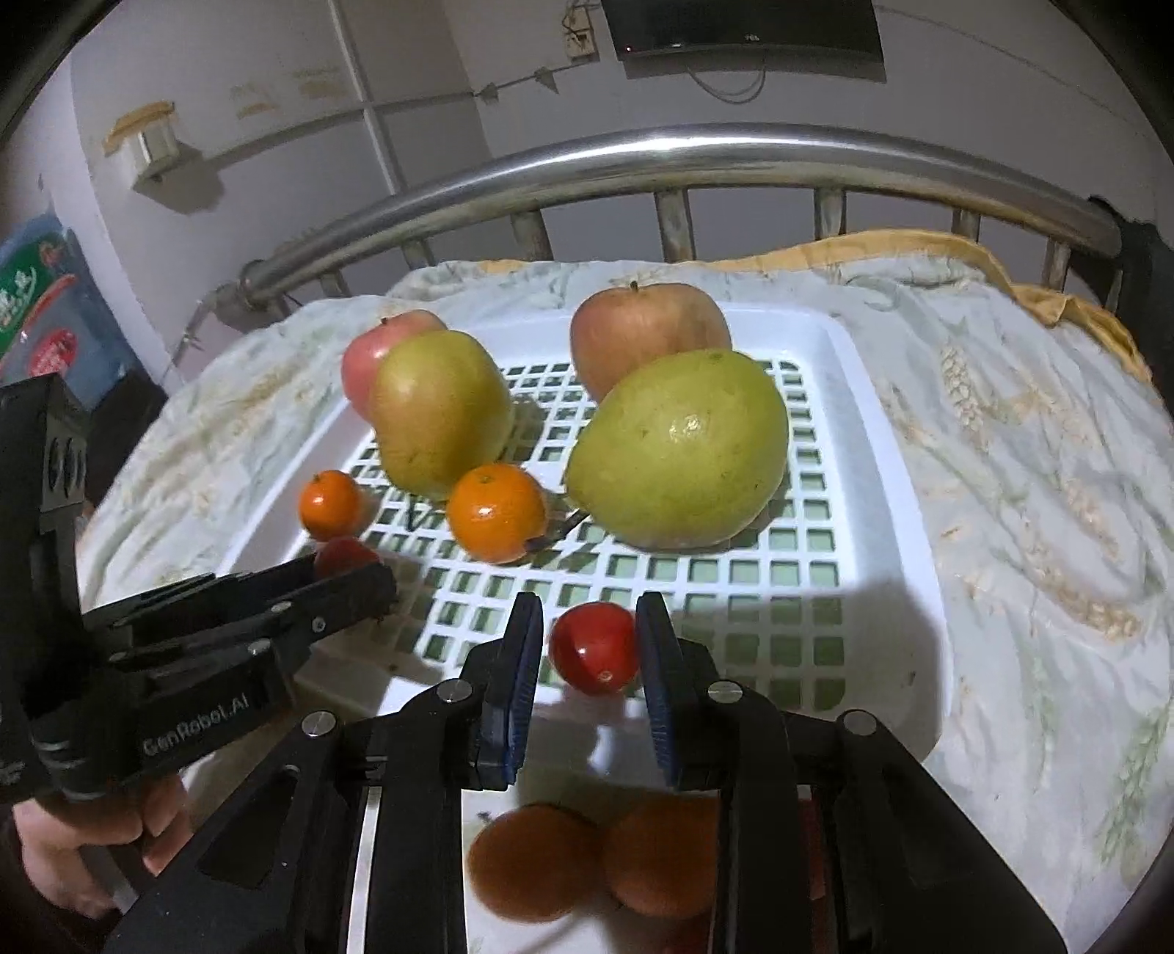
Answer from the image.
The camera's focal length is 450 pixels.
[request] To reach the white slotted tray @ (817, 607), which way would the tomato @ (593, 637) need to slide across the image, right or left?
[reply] right
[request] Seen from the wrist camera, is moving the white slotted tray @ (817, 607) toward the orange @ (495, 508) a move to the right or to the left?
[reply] left
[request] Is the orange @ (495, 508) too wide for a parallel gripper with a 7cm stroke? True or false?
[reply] false
